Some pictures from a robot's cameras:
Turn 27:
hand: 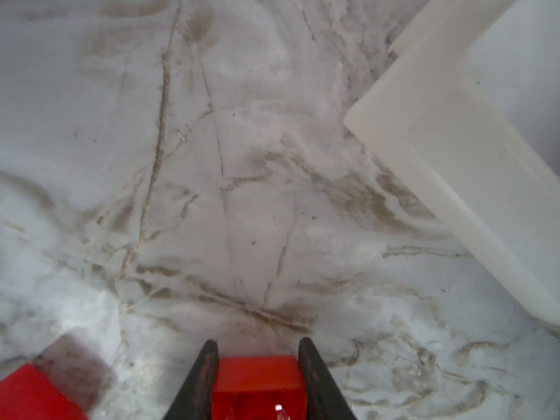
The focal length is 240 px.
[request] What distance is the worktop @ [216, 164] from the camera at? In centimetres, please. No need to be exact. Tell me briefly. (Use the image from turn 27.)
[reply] 10 centimeters, roughly.
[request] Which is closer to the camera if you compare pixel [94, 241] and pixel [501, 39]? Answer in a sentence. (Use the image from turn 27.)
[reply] Pixel [94, 241] sits closer.
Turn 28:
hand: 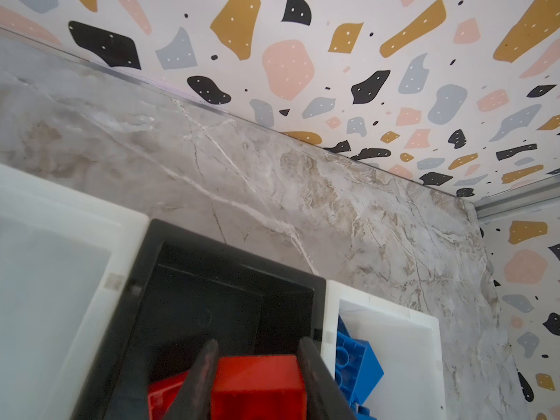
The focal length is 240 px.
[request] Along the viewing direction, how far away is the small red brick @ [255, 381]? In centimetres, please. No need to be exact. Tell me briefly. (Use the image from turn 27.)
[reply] About 8 centimeters.
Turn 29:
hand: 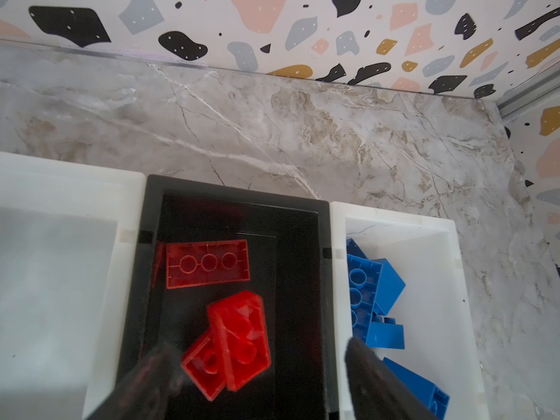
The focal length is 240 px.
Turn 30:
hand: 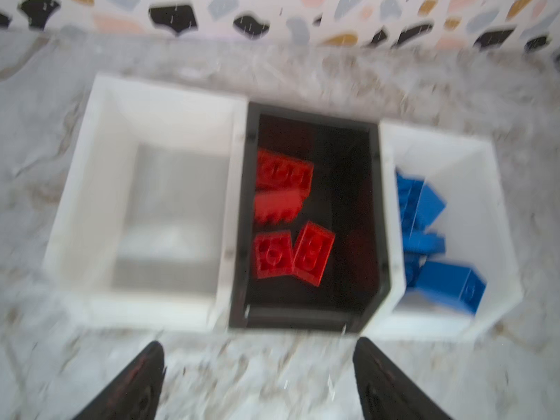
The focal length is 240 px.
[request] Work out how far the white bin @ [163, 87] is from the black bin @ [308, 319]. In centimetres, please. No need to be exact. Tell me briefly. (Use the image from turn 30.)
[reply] Somewhere around 22 centimeters.
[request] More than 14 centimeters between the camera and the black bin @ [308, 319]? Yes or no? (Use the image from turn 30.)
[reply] yes
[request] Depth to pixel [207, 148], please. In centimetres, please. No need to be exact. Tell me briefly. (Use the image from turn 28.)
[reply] Roughly 24 centimeters from the viewpoint.
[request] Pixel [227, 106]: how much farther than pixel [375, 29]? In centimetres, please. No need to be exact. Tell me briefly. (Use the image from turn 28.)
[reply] Roughly 6 centimeters farther from the camera.
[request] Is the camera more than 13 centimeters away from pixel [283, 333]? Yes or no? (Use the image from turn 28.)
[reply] yes
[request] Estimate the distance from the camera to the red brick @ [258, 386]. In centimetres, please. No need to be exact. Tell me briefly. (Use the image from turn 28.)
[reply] Maybe 7 centimeters.
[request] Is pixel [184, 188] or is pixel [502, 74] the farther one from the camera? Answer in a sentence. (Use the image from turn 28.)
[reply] That's pixel [502, 74].
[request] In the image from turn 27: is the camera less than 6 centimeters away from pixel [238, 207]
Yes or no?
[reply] no
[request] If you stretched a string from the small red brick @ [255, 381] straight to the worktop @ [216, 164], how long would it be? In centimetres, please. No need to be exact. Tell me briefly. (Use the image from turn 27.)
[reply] 8 centimeters or so.
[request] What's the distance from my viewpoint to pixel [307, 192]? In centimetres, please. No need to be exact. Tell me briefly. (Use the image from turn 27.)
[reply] Roughly 11 centimeters.
